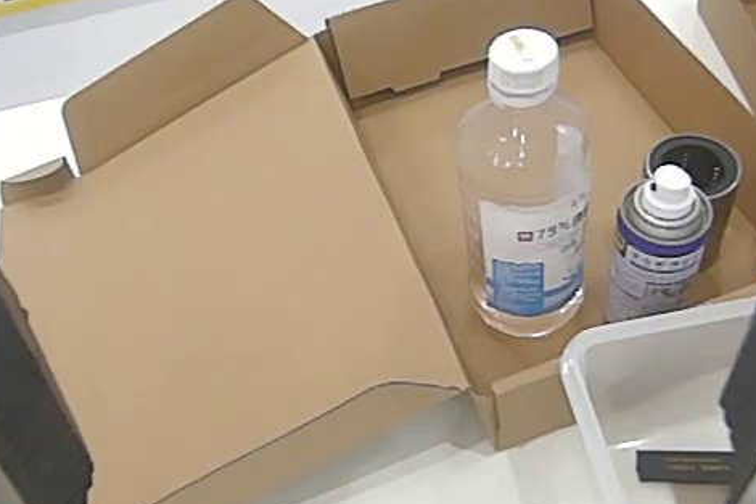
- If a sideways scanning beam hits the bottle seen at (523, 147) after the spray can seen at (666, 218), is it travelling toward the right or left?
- left
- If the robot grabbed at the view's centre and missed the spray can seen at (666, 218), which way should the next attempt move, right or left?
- right
